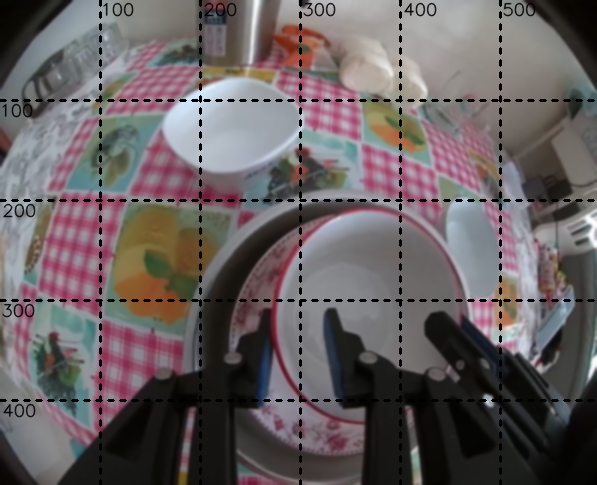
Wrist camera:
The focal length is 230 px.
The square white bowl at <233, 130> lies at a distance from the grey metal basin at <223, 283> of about 176 millimetres.
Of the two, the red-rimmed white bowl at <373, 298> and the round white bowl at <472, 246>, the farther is the round white bowl.
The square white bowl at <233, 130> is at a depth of 216 millimetres.
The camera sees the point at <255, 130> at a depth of 217 millimetres.
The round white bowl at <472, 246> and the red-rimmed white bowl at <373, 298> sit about 184 millimetres from each other.
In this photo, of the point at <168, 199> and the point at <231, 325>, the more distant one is the point at <168, 199>.
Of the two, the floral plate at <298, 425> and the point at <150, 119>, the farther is the point at <150, 119>.
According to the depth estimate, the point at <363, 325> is 148 millimetres from the camera.
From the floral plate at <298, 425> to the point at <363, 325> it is 87 millimetres.
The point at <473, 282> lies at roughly 204 millimetres from the camera.
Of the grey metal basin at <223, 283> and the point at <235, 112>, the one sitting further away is the point at <235, 112>.
